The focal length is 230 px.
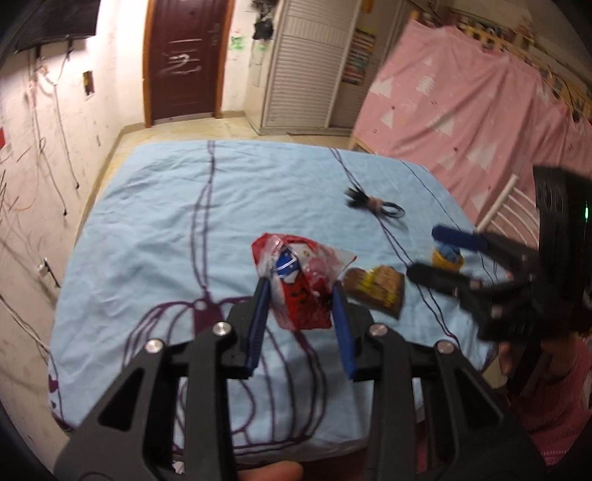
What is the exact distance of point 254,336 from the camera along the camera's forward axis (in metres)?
0.08

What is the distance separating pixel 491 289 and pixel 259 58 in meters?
2.35

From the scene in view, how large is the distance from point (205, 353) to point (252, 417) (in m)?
0.09

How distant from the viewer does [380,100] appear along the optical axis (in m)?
1.53

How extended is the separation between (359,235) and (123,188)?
28.8 cm

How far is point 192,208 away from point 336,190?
180mm

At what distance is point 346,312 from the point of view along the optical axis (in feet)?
0.29

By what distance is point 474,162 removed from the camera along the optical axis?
1.07 meters

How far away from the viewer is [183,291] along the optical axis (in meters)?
0.16

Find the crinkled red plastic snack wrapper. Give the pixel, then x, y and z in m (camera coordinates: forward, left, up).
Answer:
(299, 285), at (0.106, 0.000, -0.024)

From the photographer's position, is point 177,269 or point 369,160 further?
point 369,160

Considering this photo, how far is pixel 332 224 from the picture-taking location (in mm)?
247

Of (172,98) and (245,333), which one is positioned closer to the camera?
(245,333)

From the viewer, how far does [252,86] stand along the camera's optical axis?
1945 millimetres

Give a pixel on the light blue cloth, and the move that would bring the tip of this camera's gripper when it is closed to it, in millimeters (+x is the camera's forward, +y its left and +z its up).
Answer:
(166, 221), offset (68, 131, 47)

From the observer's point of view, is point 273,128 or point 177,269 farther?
point 273,128

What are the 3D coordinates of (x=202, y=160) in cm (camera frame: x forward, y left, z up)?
(28.1, 13.2, 10.0)

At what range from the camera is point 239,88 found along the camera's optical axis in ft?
6.96

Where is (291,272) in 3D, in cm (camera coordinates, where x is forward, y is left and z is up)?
(10.7, 0.4, -1.8)
